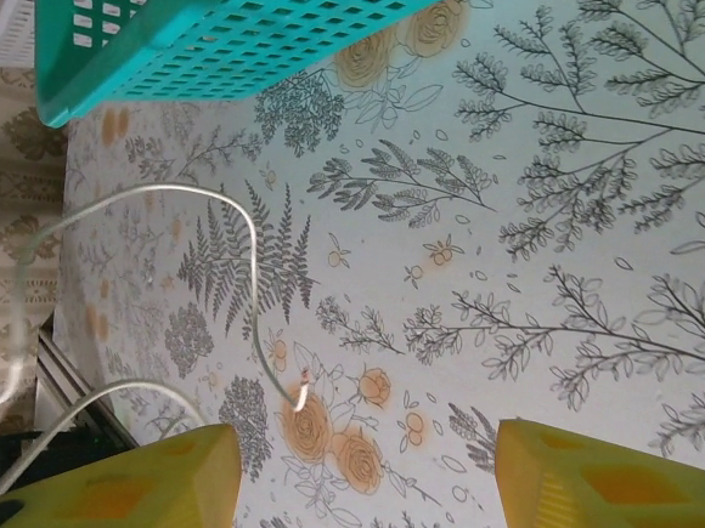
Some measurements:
(1) How long would a straight line from the point at column 416, row 171 to the point at column 389, row 233 be? Give it in centimetres.
Solution: 3.0
(2) How far does the camera sit from the point at column 458, row 38? Give it in centimetres.
Solution: 19.0
(3) How far away does the point at column 473, row 293 sit from the point where this was shot? Give it in centimetres.
Solution: 18.3
(4) Please report the distance between the lens and the point at column 210, row 79. Give it in centimetres.
Solution: 23.6
(5) Tell me the distance between the camera and the point at column 389, row 233. Give it in centimetres.
Solution: 21.4
